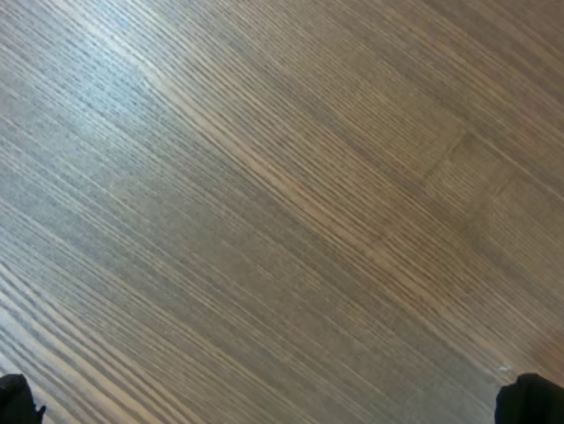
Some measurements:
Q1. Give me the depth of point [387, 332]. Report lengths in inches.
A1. 10.9 in

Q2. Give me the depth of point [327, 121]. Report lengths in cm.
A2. 28.1 cm

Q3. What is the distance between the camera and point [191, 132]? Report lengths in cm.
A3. 27.4 cm

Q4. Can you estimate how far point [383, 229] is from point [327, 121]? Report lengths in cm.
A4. 6.9 cm

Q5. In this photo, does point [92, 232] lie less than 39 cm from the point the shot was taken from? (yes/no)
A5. yes

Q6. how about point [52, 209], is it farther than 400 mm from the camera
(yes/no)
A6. no

